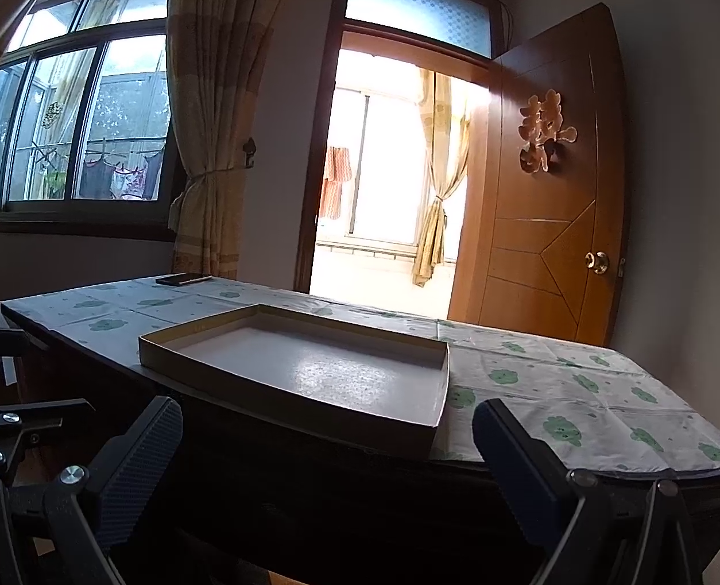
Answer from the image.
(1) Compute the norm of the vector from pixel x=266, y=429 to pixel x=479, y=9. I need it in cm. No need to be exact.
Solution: 174cm
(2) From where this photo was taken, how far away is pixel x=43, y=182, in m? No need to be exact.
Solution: 0.95m
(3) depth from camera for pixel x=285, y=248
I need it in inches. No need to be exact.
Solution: 46in
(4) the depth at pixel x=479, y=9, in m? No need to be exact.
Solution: 1.14m
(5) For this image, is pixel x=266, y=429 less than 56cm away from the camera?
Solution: yep
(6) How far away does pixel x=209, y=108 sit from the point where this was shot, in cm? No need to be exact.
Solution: 96cm
